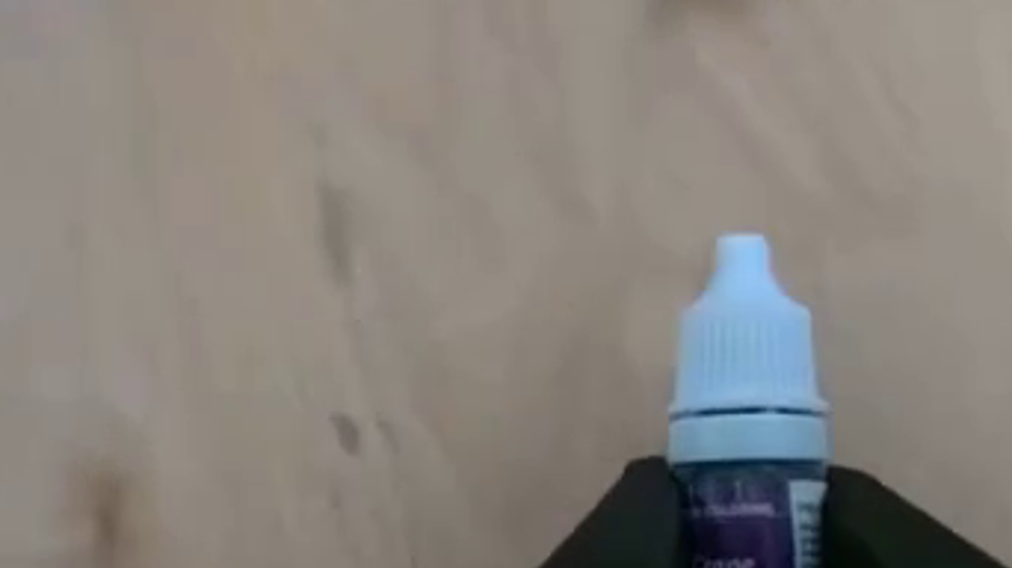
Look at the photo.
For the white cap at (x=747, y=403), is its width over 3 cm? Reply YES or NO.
NO
